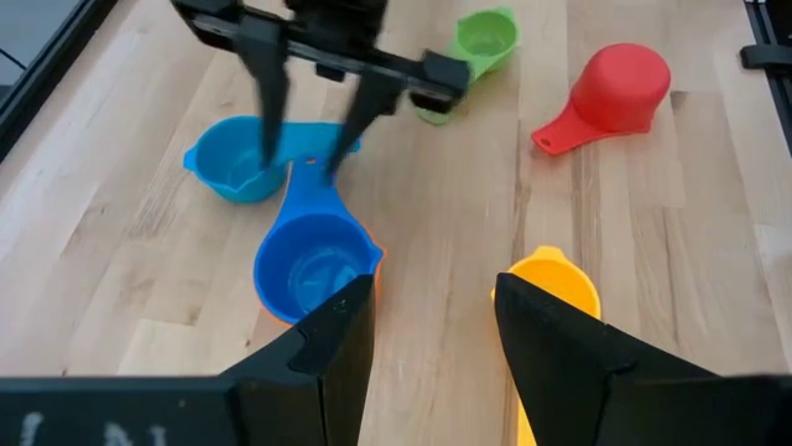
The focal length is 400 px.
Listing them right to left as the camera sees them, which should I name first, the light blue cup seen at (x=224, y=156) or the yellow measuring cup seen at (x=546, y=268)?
the yellow measuring cup
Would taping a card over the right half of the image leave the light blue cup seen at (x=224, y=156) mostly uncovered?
yes
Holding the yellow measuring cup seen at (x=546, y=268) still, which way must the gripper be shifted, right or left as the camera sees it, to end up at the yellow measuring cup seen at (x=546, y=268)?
right
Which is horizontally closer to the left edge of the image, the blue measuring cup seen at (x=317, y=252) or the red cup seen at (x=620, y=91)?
the blue measuring cup
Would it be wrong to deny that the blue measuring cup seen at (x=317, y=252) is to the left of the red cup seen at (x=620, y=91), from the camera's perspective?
yes
